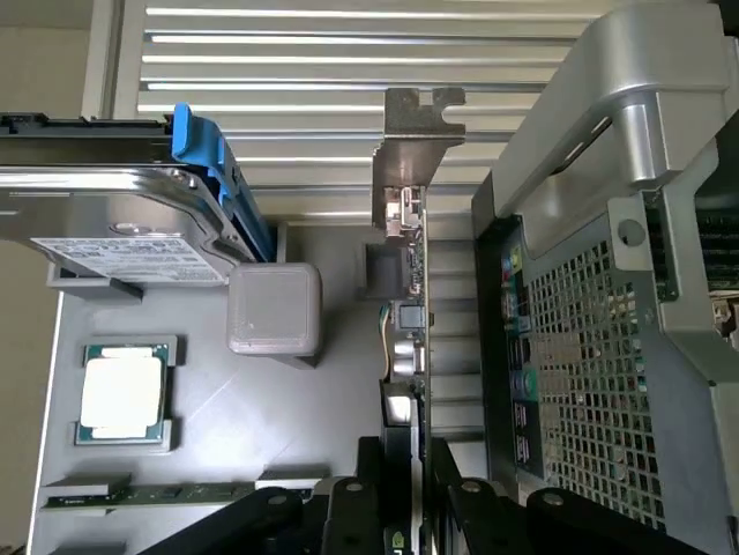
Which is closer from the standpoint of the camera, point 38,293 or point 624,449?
point 624,449

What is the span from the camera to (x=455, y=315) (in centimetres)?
28.9

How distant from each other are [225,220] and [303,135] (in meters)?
0.162

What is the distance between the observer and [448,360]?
282 mm

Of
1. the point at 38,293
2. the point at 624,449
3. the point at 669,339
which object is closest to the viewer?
the point at 669,339

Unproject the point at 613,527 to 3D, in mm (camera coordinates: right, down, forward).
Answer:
(50, 50, 91)

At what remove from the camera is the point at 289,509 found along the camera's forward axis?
99 millimetres

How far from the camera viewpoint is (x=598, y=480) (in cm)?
17.2

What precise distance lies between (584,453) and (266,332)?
5.37 inches

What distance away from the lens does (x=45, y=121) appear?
5.48 inches

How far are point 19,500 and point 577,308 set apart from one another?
143.5 centimetres

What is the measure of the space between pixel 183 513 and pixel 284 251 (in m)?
0.157

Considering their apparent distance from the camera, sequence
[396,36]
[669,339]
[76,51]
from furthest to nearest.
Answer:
[76,51] > [396,36] > [669,339]

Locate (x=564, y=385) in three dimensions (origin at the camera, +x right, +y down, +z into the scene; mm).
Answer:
(86, 45, 199)

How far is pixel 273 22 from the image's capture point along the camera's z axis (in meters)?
0.336

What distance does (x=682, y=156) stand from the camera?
13.7 cm

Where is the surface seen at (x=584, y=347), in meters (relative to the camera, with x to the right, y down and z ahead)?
(0.087, 0.026, 0.182)

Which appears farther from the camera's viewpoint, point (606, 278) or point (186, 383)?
point (186, 383)

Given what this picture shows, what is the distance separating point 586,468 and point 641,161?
4.67 inches

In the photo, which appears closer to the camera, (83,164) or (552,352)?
(83,164)

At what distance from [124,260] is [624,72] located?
0.708 ft

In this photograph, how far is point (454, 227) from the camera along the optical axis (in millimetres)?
301

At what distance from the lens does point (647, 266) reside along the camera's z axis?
14.1cm
